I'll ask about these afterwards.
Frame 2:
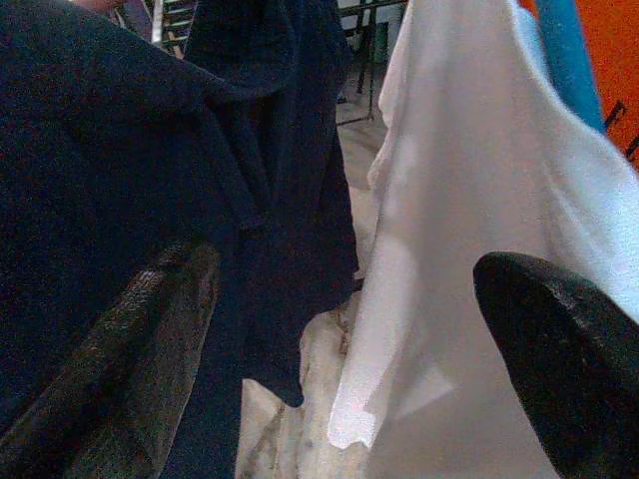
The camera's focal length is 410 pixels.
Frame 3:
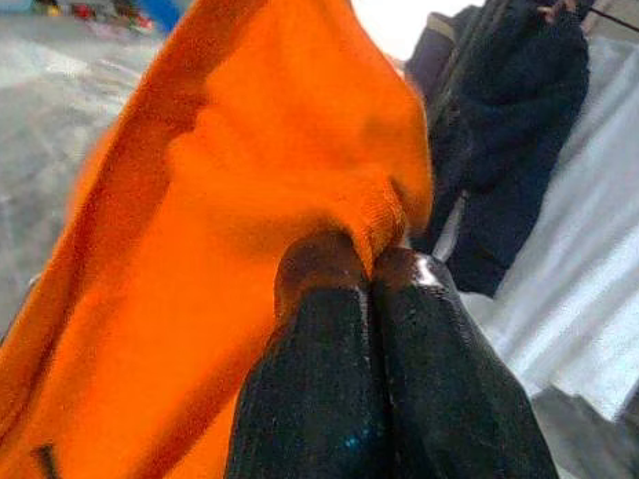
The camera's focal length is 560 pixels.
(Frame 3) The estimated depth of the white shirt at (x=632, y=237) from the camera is 703mm.
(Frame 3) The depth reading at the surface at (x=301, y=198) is 104mm.
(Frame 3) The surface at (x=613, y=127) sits 762mm from the camera.
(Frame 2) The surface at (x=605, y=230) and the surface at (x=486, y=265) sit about 24mm from each other.
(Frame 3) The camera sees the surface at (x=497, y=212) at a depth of 822mm.
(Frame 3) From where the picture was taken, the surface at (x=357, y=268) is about 82mm away.
